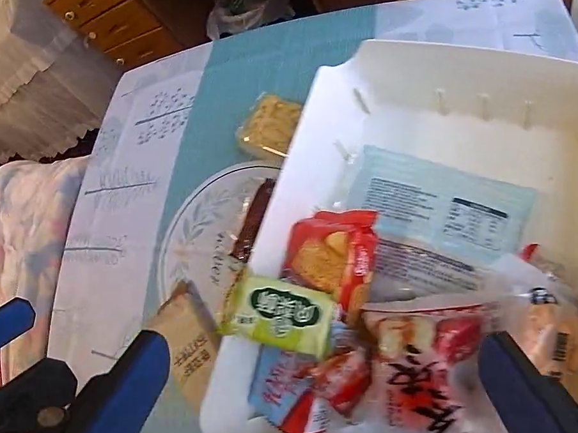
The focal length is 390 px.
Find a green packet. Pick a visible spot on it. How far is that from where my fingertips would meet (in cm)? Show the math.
Where the fingertips would meet: at (326, 330), depth ≈ 12.9 cm
Green packet: at (274, 311), depth ≈ 23.8 cm
Forward = object depth - fingertip depth = 23.8 - 12.9 = 10.9 cm
Right of the fingertips ≈ -3.2 cm
Down from the fingertips ≈ 1.9 cm
Total distance = √(forward² + right² + down²) = √(10.9² + (-3.2)² + 1.9²) = 11.5 cm
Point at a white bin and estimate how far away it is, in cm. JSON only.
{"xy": [558, 127], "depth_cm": 28.6}
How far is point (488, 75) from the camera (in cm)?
26.9
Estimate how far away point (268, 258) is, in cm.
27.0
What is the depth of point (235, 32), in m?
1.262
